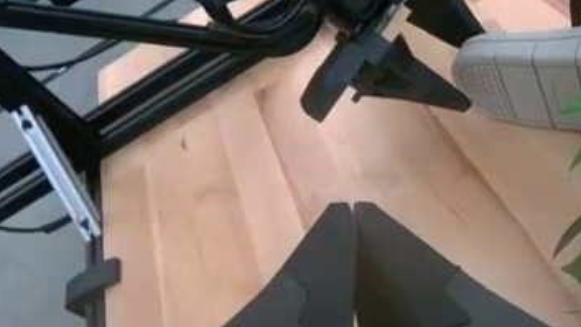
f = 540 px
(1) Point column 160, row 4 — depth in centimetres? Digits only.
Solution: 261.6
(2) What depth would a depth sensor at the camera report for point column 553, row 35 in centimetres? Digits only.
Solution: 31.4
(3) how far away is point column 32, row 285 from the camera in this shot
(Unit: centimetres) Digits only.
Solution: 194.9
(4) What distance separates point column 206, row 303 from the camera in centimetres? Digits only.
Solution: 43.9
